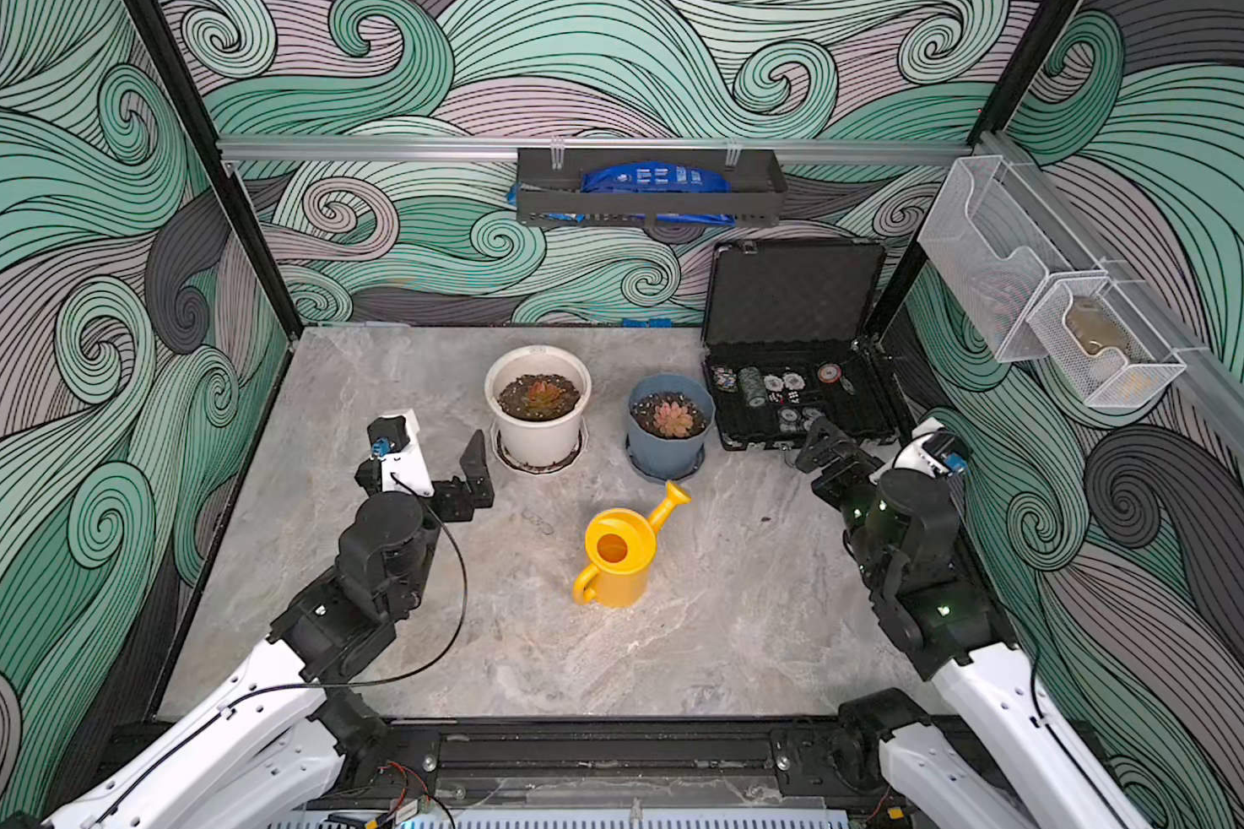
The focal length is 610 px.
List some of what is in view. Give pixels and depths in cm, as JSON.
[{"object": "blue-grey flower pot", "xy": [671, 459], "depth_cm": 96.8}, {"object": "open black tool case", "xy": [786, 322], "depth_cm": 112.3}, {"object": "red-green succulent in white pot", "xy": [532, 397], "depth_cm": 97.9}, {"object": "pink succulent in blue pot", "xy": [672, 419], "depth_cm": 95.8}]
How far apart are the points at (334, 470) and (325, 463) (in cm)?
2.3
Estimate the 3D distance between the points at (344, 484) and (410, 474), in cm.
45.6
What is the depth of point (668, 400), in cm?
100.5
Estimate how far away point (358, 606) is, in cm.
57.2
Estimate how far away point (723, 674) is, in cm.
81.9
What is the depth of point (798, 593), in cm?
89.0
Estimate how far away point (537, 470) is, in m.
1.021
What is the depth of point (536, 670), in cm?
81.9
